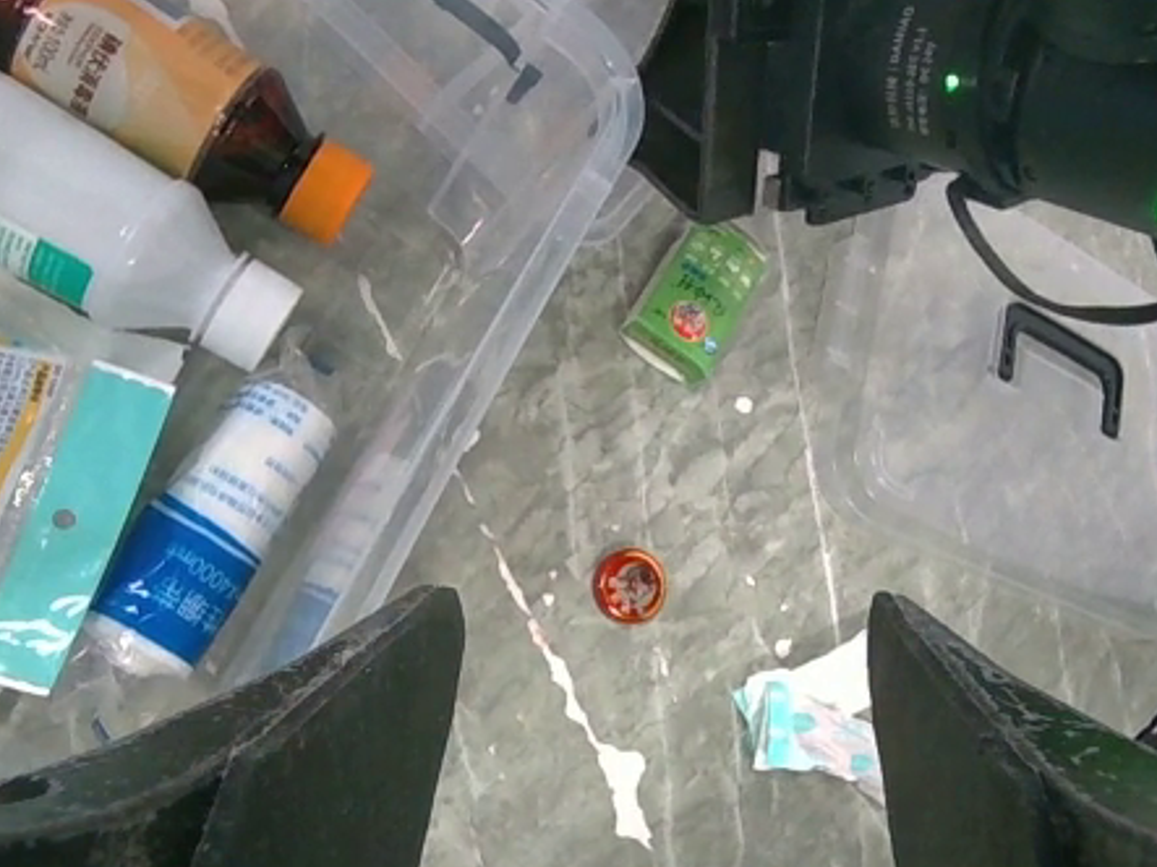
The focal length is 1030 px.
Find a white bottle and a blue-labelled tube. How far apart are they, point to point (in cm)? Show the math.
White bottle: pixel (53, 218), depth ≈ 25.4 cm
Blue-labelled tube: pixel (205, 565), depth ≈ 26.5 cm
Offset across the image ≈ 9.4 cm
Depth offset = 26.5 - 25.4 = 1.1 cm
Straight-line distance = √(offset across the image² + depth offset²) = √(9.4² + 1.1²) = 9.5 cm
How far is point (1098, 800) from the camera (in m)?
0.07
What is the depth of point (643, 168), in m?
0.32
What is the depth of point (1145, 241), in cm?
55.2
